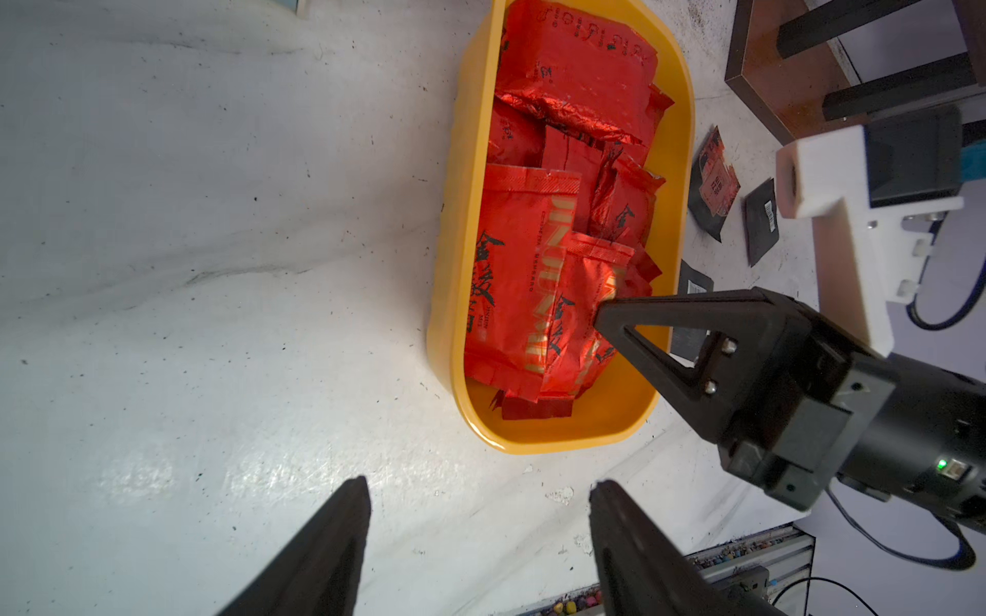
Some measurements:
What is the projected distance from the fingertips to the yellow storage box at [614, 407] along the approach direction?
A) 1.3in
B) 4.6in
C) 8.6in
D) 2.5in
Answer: B
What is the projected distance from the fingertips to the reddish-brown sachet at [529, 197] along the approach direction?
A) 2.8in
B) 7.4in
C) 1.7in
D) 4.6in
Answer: D
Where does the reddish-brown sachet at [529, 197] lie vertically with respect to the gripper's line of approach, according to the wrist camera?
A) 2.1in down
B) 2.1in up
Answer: B
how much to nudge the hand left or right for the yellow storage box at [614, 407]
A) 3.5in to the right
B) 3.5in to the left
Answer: A
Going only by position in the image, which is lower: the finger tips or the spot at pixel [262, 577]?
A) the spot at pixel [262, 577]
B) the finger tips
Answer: A
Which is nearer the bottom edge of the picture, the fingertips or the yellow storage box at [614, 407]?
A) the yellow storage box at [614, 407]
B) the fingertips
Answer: B
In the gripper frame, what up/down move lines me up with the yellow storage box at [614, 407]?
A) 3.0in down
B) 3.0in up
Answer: A
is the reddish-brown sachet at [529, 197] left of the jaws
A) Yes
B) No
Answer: B
